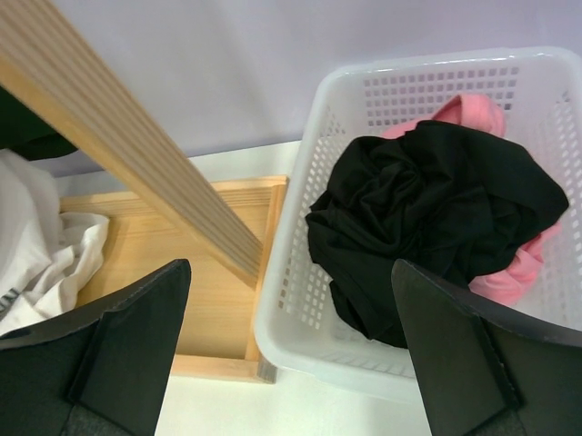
Which side of the image, left or right, is nearer to the pink cloth at pixel (474, 111)?
[a] left
[b] right
Answer: b
Someone directly in front of the camera, looking back at it, wants to face the pink cloth at pixel (474, 111). Should they turn left or right?
[a] right
[b] left
Answer: b
Poking the white basket at pixel (534, 82) so it moves toward the image's vertical centre line: left or right side?
[a] right
[b] left
Answer: a
